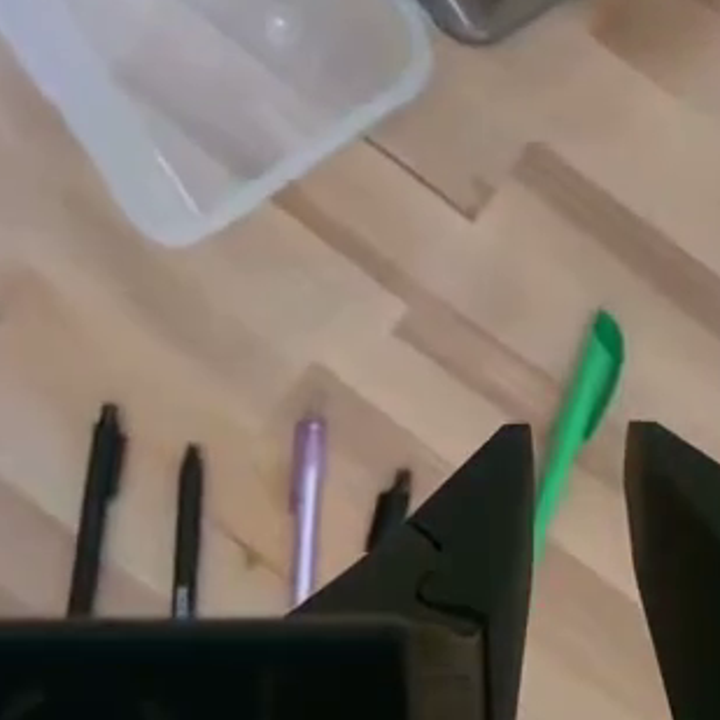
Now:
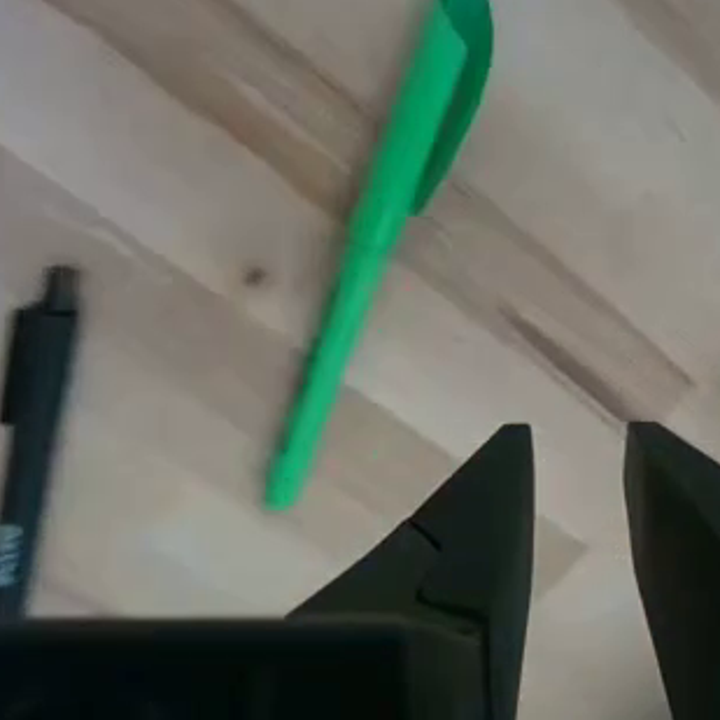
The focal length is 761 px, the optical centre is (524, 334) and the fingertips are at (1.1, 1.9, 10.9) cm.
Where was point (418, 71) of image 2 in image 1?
[585, 368]
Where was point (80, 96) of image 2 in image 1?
[418, 385]
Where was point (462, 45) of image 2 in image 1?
[607, 355]
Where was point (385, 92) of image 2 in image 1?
[569, 378]
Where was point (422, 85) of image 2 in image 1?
[587, 375]
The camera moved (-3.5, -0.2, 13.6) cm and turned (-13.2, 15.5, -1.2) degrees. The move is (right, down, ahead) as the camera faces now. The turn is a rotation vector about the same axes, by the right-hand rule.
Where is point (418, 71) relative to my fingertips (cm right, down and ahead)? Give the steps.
Match in image 1: (585, 368)
Lens distortion: small
Corrected for the turn = (585, 368) rotated by (13.2, -15.5, 1.2) degrees = (377, 188)
Shift in y = 188 - 71 = 117 px
Pixels from centre = 188 - 334 = -146 px
Depth = (focal length × move down - pixels from centre × move ahead) / shift = (761 × (-0.2) - (-146) × 13.6) / 117 = (-152.2 - (-1985.6)) / 117 = 1833.4 / 117 = 15.7 cm
Right of the camera = (x - centre x) × depth / focal length = (418 - 524) × 15.7 / 761 = -2.2 cm
Down from the camera = (y - centre y) × depth / focal length = (71 - 334) × 15.7 / 761 = -5.4 cm
Offset = (right, down, depth) - fingertips = (-2.2, -5.4, 15.7) - (1.1, 1.9, 10.9) = (-3.3, -7.3, 4.8) cm
If I closed now, would that point be between the fingertips? no
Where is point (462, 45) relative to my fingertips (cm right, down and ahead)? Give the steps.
Match in image 1: (607, 355)
Lens distortion: small
Corrected for the turn = (607, 355) rotated by (13.2, -15.5, 1.2) degrees = (400, 176)
Shift in y = 176 - 45 = 131 px
Pixels from centre = 176 - 334 = -158 px
Depth = (focal length × move down - pixels from centre × move ahead) / shift = (761 × (-0.2) - (-158) × 13.6) / 131 = (-152.2 - (-2148.8)) / 131 = 1996.6 / 131 = 15.2 cm
Right of the camera = (x - centre x) × depth / focal length = (462 - 524) × 15.2 / 761 = -1.2 cm
Down from the camera = (y - centre y) × depth / focal length = (45 - 334) × 15.2 / 761 = -5.8 cm
Offset = (right, down, depth) - fingertips = (-1.2, -5.8, 15.2) - (1.1, 1.9, 10.9) = (-2.3, -7.7, 4.3) cm
If I closed now, would that point be between the fingertips? no
